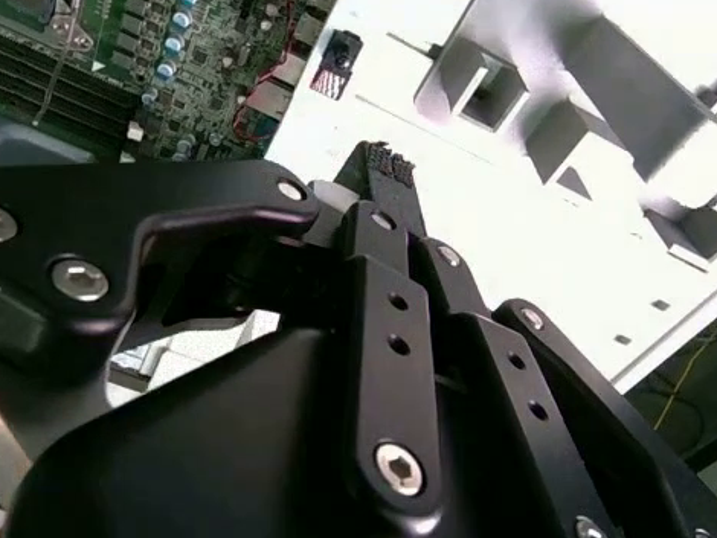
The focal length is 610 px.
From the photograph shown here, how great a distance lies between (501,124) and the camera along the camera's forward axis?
0.322 meters

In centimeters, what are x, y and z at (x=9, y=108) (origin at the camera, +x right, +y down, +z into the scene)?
(-20.1, -9.2, 34.0)

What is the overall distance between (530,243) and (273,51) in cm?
21.4

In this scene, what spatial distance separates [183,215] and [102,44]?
0.891ft

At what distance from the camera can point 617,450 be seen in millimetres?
108

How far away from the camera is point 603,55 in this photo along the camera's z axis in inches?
12.23

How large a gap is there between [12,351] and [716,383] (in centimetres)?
189.8

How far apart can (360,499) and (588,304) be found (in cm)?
42.5

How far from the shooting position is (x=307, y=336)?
0.309 ft

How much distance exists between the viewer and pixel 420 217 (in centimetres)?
15.1

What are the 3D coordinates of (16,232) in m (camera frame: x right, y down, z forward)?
(-0.043, -0.005, 0.074)

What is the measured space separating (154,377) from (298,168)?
4.71 inches

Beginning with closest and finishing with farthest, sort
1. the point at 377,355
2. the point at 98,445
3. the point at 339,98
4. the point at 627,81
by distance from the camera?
the point at 98,445
the point at 377,355
the point at 339,98
the point at 627,81

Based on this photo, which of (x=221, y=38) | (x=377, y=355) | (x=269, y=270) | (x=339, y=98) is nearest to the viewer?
(x=377, y=355)

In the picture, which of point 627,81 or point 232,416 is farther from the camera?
point 627,81

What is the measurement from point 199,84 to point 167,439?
30.2 centimetres

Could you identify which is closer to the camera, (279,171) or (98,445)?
(98,445)

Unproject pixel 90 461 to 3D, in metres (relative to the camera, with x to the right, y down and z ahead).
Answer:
(-0.027, 0.019, 0.058)

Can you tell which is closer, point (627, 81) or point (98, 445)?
point (98, 445)

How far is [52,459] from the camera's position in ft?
0.190

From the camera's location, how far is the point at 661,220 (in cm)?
39.6

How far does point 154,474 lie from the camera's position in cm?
6.1

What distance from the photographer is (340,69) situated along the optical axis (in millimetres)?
179
